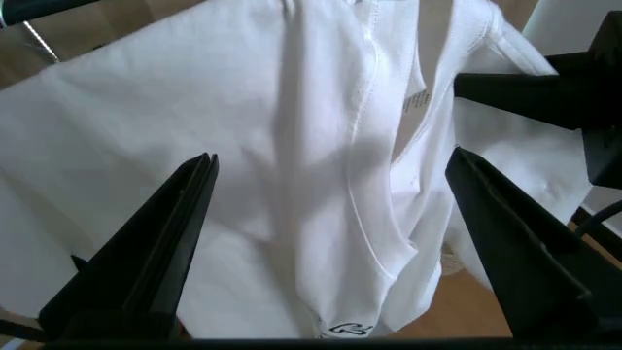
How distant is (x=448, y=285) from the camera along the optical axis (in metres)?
1.206

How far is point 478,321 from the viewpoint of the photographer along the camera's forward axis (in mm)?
1122

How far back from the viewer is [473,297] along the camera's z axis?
1.172 m
